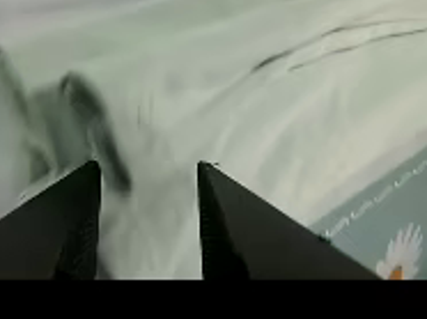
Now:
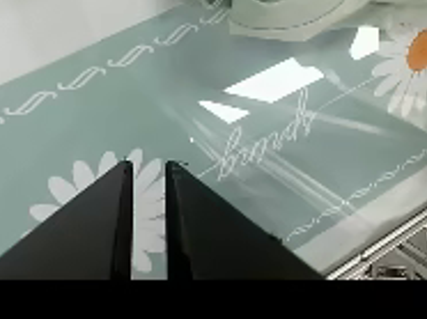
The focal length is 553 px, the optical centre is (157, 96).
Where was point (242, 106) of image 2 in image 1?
out of view
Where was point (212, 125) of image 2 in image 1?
out of view
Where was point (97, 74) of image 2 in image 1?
out of view
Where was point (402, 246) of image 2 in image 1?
out of view
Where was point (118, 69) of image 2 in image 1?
out of view
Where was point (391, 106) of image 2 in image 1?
out of view
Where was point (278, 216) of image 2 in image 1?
out of view
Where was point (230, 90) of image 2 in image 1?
out of view
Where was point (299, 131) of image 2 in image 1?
out of view
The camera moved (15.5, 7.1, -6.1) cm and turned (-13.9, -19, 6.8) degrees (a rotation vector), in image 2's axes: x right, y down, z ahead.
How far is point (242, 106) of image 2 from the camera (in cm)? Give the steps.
In image 1: out of view, so can't triangulate
Estimated depth ≈ 40.7 cm
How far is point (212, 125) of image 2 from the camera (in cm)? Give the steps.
In image 1: out of view, so can't triangulate
Estimated depth ≈ 40.0 cm
